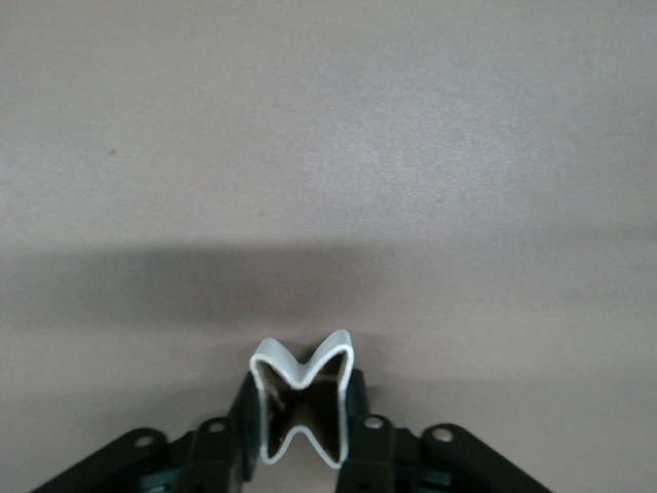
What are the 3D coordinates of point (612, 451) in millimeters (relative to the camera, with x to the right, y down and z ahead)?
(111, 80, 155)

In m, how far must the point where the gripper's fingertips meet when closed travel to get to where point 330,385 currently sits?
0.02

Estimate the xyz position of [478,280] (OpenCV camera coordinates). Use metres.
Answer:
(0.055, 0.012, 0.149)

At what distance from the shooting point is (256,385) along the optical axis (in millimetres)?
144

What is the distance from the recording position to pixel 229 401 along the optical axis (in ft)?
0.50

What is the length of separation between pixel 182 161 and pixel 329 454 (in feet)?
0.38

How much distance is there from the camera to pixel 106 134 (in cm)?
14.4

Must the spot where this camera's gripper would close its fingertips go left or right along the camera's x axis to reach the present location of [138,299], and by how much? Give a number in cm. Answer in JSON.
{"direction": "left", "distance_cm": 6.2}

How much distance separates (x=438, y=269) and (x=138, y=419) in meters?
0.13

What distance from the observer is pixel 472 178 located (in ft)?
0.48

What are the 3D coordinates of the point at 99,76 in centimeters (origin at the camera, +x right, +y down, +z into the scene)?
(-8.4, -6.2, 14.2)

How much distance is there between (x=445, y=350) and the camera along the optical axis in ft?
0.50

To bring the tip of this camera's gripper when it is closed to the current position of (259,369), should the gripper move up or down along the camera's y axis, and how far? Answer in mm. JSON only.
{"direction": "up", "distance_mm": 18}

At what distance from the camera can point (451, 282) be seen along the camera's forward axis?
14.9cm

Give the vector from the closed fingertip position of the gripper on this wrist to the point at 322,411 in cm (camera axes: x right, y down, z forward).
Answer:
(0.8, -0.1, -2.0)

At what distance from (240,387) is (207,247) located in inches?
2.17

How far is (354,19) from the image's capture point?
140 mm

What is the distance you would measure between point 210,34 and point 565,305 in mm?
164

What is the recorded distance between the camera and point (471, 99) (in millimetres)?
143

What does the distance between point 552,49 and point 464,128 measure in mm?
42

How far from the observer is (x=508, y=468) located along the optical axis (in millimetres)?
95
